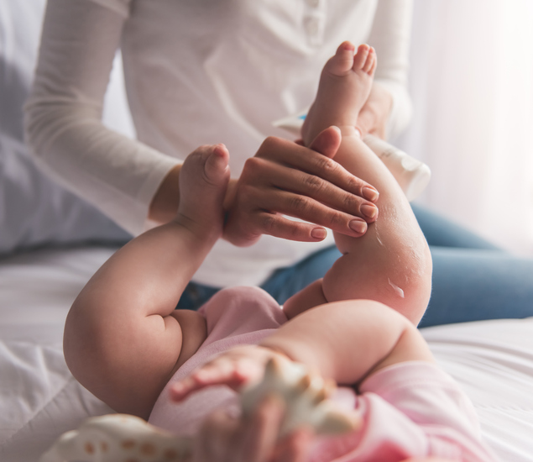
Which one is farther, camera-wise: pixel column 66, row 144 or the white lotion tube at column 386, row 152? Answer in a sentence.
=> Depth comparison of pixel column 66, row 144 and the white lotion tube at column 386, row 152: the farther is pixel column 66, row 144.
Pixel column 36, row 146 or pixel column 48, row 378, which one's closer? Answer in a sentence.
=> Of pixel column 48, row 378 and pixel column 36, row 146, the lower depth value goes to pixel column 48, row 378.
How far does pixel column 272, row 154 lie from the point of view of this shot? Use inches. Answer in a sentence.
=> In this image, the depth of pixel column 272, row 154 is roughly 26.4 inches.
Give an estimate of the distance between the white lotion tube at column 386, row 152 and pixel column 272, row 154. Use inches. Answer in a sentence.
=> The real-world distance between the white lotion tube at column 386, row 152 and pixel column 272, row 154 is approximately 4.9 inches.
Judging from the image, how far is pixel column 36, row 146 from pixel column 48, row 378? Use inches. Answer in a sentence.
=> distance from pixel column 36, row 146 to pixel column 48, row 378 is roughly 13.9 inches
